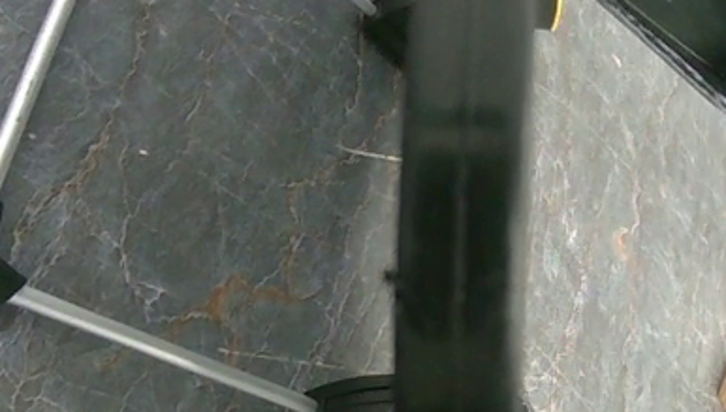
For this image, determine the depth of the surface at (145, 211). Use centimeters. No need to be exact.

23 cm

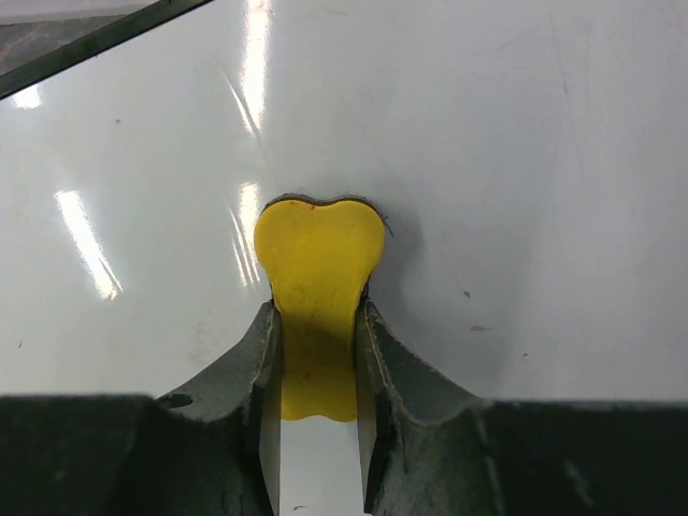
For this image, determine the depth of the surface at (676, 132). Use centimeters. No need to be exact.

15 cm

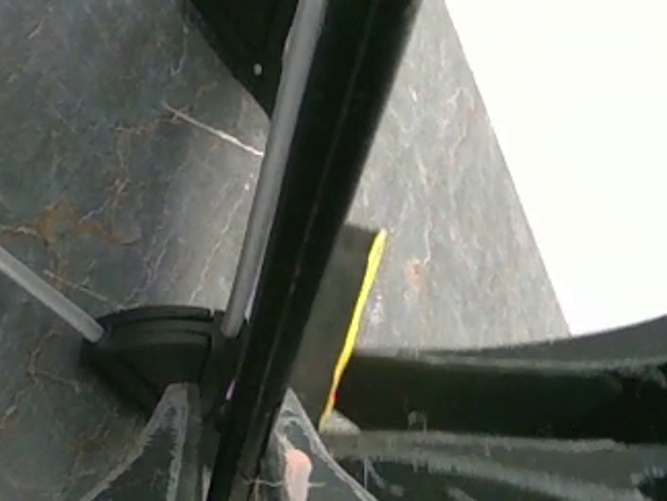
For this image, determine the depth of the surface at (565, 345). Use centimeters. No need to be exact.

23 cm

